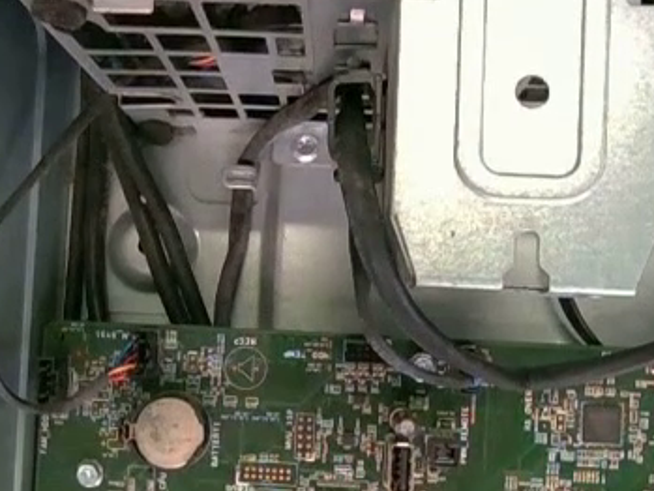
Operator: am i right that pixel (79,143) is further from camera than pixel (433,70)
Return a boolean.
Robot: true
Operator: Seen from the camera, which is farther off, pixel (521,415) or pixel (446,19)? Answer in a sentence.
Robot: Between pixel (521,415) and pixel (446,19), the object deeper in the scene is pixel (521,415).
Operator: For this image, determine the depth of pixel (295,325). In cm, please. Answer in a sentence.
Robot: In camera coordinates, pixel (295,325) has a depth of 22.7cm.
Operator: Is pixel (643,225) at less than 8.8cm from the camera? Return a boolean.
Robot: false
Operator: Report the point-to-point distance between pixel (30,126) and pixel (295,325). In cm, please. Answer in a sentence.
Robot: Between pixel (30,126) and pixel (295,325), the distance is 9.5cm.
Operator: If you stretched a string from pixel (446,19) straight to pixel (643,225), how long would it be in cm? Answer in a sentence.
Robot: The segment joining pixel (446,19) and pixel (643,225) has a length of 5.1cm.
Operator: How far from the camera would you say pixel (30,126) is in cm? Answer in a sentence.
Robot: Pixel (30,126) is at a depth of 20.8cm.
